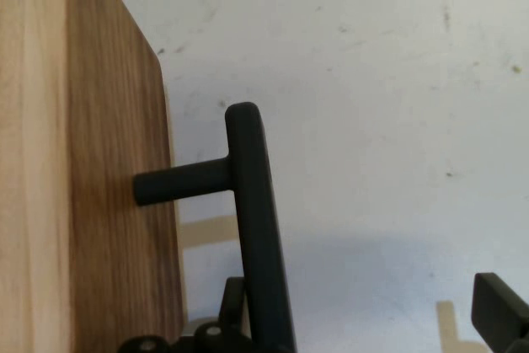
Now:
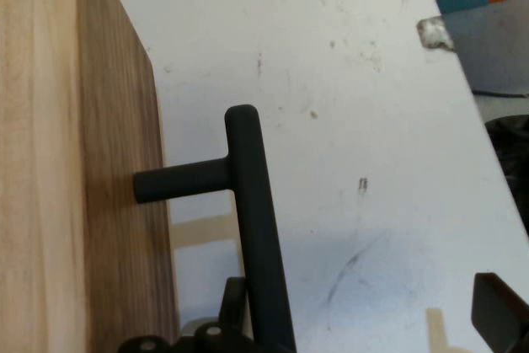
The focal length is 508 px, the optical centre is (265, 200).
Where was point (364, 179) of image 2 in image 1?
out of view
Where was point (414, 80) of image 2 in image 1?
out of view
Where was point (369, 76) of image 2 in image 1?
out of view
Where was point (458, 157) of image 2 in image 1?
out of view
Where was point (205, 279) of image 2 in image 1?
[409, 247]
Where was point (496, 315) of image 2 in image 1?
on the gripper
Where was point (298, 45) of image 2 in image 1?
out of view
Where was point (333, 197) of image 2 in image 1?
out of view
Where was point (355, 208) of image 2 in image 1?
out of view
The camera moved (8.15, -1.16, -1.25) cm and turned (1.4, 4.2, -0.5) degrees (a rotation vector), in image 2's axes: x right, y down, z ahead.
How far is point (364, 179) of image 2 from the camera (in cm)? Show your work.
In image 1: out of view, so can't triangulate
Estimated depth ≈ 27.0 cm
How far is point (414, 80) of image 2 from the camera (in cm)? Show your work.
In image 1: out of view, so can't triangulate
Estimated depth ≈ 28.6 cm
